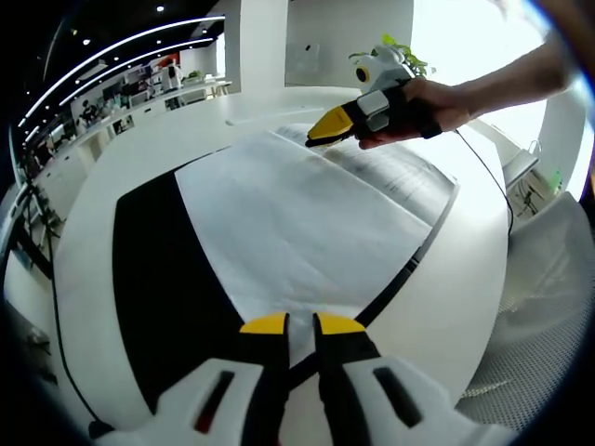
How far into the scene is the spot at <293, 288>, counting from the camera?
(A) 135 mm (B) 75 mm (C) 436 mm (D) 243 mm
(A)
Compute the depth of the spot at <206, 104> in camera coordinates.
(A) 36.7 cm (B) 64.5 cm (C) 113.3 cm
(B)
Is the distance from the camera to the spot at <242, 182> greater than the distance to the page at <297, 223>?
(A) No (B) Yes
(B)
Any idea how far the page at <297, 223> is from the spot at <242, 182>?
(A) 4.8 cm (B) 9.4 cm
(B)
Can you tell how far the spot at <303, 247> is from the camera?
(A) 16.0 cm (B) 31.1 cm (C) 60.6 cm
(A)
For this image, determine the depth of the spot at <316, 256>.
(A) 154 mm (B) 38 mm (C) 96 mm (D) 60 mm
(A)
